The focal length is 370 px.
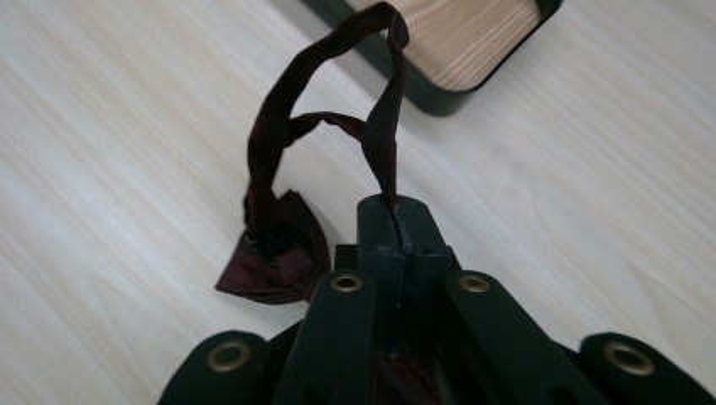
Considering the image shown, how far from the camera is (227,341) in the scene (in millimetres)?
60

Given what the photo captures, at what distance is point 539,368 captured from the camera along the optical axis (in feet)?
0.168

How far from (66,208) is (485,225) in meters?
0.213

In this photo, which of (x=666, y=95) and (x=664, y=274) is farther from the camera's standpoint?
(x=666, y=95)

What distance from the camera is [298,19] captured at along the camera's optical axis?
0.212 m

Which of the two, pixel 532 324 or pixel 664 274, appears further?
pixel 664 274

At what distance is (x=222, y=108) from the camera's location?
0.198 metres

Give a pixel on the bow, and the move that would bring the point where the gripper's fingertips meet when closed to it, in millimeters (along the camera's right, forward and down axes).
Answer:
(279,253), offset (-46, 63, 18)

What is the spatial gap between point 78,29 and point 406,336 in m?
0.239

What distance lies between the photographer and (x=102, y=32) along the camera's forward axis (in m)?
0.202

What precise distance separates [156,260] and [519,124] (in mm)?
207

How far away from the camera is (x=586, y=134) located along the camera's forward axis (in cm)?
21.0

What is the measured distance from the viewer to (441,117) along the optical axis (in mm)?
206

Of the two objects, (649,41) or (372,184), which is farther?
(649,41)

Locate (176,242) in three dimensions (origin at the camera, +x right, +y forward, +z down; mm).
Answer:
(-90, 182, 20)

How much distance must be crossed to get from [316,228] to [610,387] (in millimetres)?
147

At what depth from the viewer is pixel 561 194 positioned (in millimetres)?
202

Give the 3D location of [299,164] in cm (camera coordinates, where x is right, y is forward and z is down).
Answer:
(-3.0, 19.5, -2.0)
